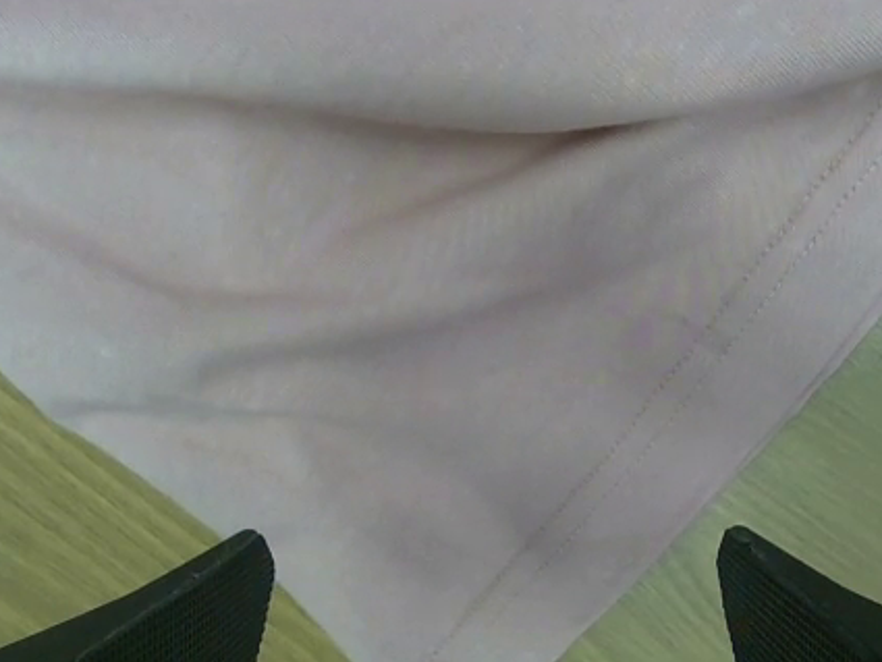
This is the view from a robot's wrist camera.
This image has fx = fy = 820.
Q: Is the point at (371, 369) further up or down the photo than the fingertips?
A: up
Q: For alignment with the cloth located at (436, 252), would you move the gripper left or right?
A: left
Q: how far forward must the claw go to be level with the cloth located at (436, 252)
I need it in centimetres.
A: around 7.1 centimetres
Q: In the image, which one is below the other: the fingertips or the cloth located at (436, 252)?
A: the fingertips
